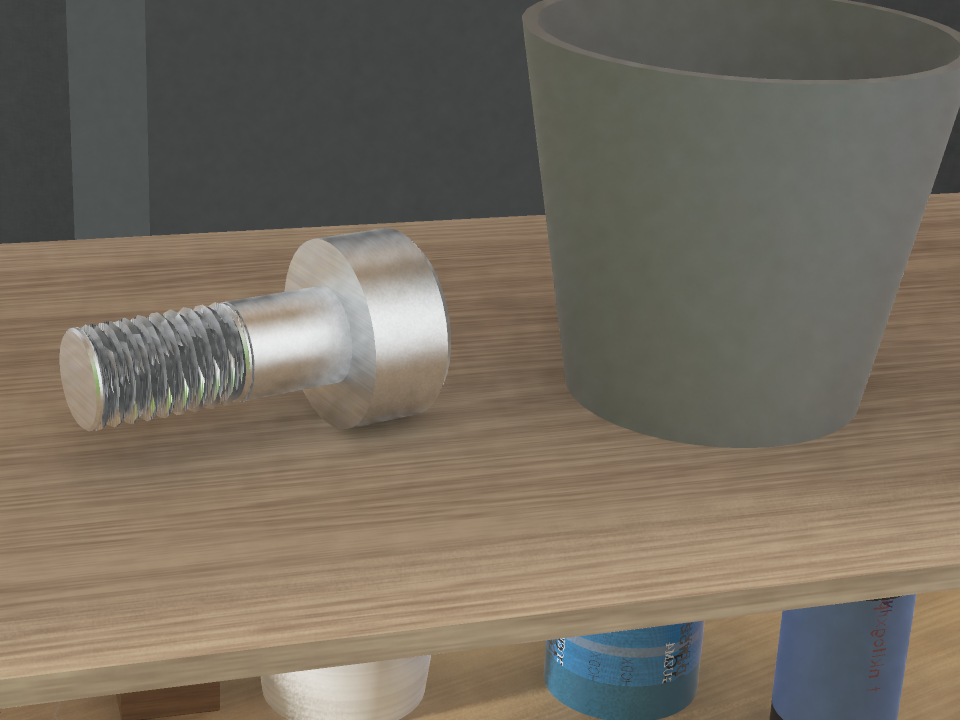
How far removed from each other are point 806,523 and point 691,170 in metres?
0.068

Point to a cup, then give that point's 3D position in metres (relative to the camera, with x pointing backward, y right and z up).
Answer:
(732, 202), at (-0.342, 0.046, 0.029)

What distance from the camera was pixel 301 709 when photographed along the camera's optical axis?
65.3 cm

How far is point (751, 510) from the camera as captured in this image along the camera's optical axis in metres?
0.345

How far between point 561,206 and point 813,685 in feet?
1.032

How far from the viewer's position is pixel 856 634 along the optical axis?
62.0 centimetres

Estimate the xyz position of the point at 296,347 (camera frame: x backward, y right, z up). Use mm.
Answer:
(-352, -35, 2)

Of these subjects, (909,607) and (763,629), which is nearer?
(909,607)

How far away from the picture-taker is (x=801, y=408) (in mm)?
369

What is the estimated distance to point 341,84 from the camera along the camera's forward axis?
1439 millimetres

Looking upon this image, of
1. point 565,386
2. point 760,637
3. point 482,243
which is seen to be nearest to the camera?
point 565,386

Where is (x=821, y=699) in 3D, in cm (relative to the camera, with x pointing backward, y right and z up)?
(-63.2, 11.6, -11.5)

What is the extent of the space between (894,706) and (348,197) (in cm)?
90.9

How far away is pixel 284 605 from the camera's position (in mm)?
305

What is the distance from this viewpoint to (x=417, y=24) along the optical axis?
57.52 inches

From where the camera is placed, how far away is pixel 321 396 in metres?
0.373

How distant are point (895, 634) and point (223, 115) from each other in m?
0.877

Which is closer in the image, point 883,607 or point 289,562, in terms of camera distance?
point 289,562
